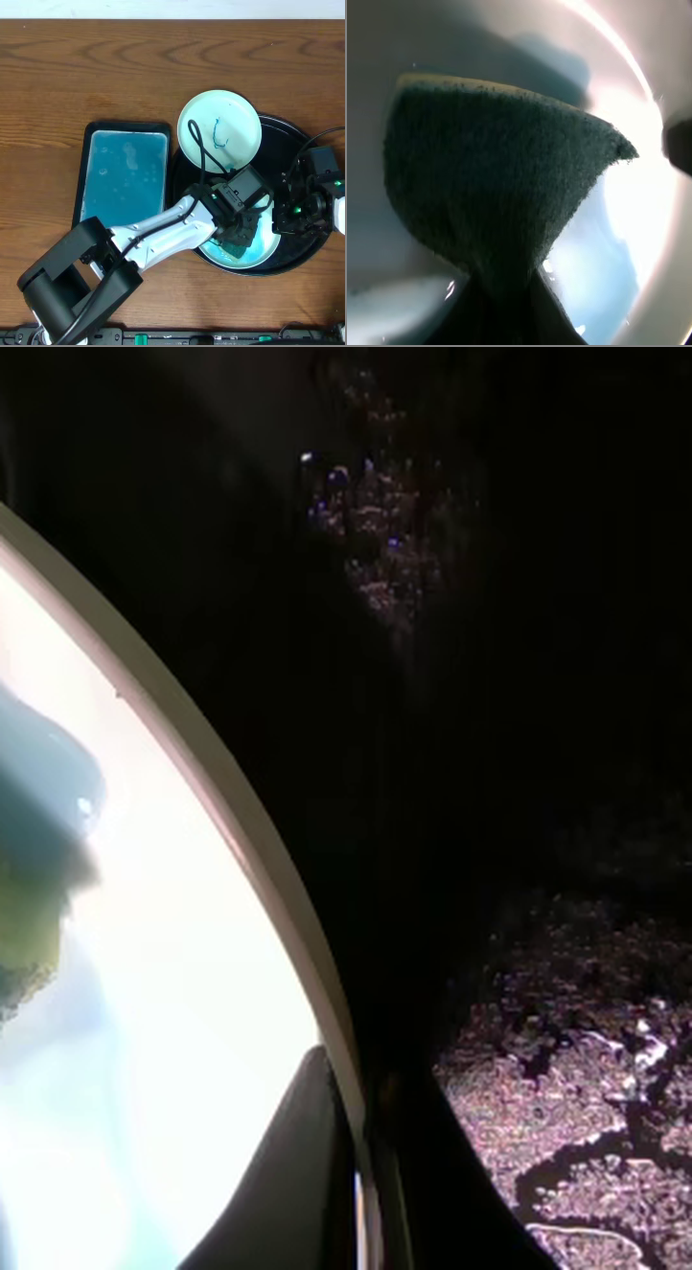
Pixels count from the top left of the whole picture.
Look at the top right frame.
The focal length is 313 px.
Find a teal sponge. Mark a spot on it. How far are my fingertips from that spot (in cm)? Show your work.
Where the fingertips would meet: pixel (502, 283), depth: about 9.5 cm
Teal sponge: pixel (484, 181), depth: about 7.8 cm
Forward = object depth - fingertip depth = 7.8 - 9.5 = -1.7 cm
Right of the fingertips: about -0.4 cm
Down from the fingertips: about -3.2 cm
Straight-line distance = sqrt(forward^2 + right^2 + down^2) = sqrt((-1.7)^2 + (-0.4)^2 + (-3.2)^2) = 3.6 cm
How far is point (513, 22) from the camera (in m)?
0.081
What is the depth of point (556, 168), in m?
0.079
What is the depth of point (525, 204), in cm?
7.8
